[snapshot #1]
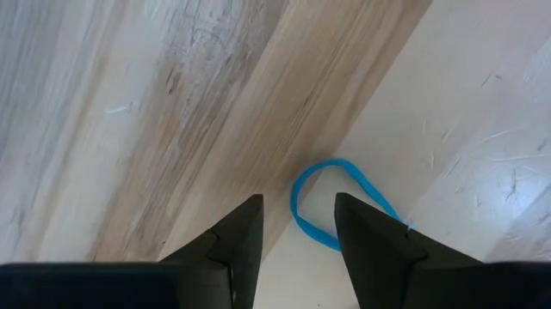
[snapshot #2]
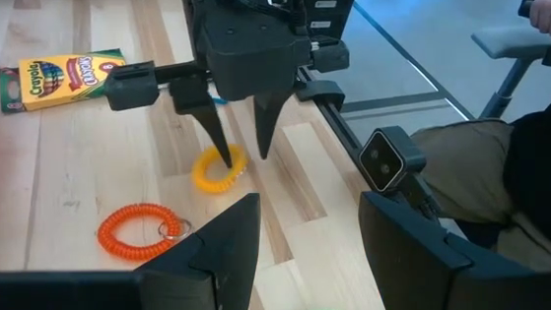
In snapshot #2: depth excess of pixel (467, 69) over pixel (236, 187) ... 1.928 meters
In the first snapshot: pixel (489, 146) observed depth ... 0.112 meters
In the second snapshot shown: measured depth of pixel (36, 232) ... 0.231 meters
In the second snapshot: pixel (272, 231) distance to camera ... 0.258 meters
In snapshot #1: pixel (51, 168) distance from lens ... 0.115 meters
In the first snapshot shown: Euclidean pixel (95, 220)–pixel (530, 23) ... 0.189 meters
